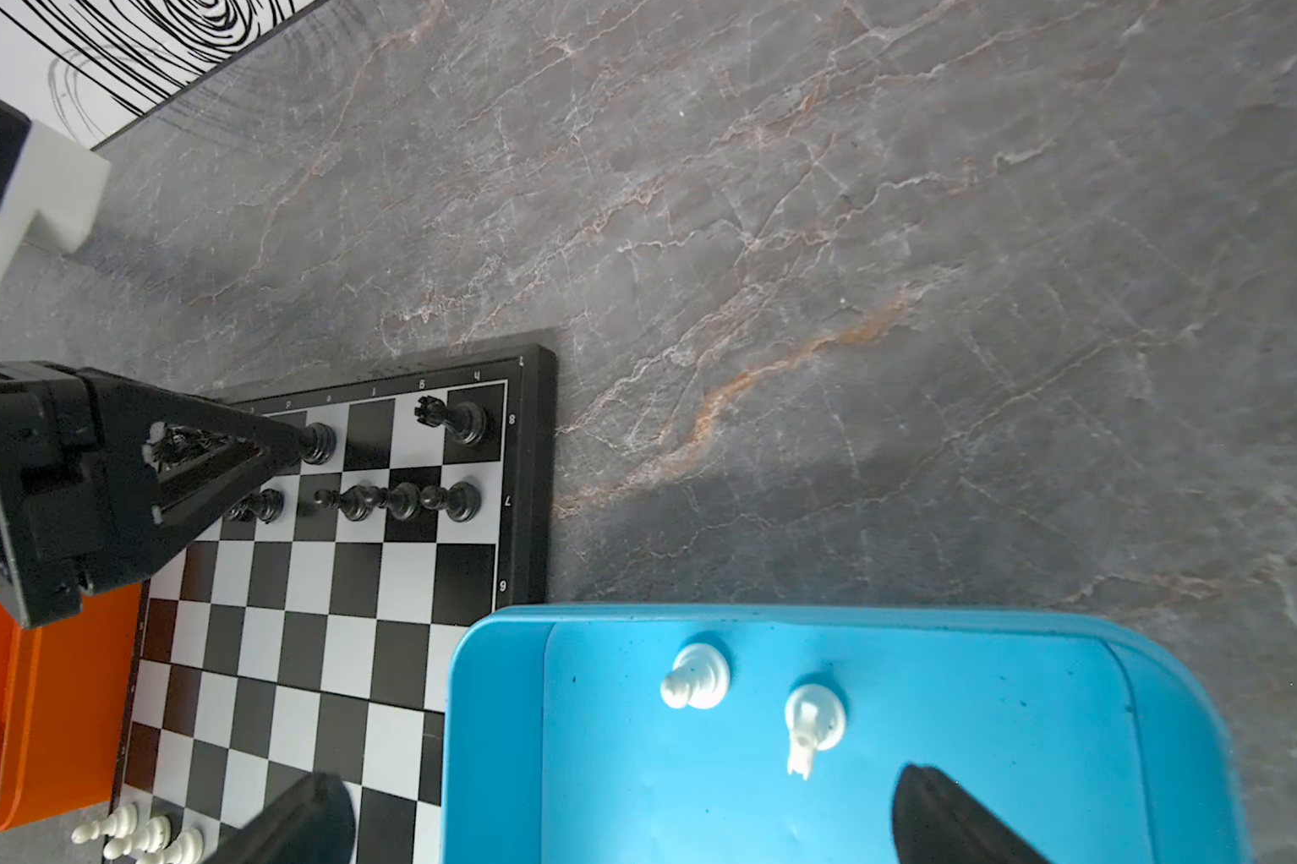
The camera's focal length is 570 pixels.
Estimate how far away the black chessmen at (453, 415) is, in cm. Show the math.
Actual size: about 2.9 cm
Endpoints: (419, 398), (486, 432)
Size in pixels = sqrt((486 - 419)^2 + (432 - 398)^2) = 75 px
Distance = focal length * actual size / size in pixels = 570 * 2.9 / 75 = 22.0 cm
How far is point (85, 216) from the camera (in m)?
0.183
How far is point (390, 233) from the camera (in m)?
0.310
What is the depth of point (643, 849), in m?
0.198
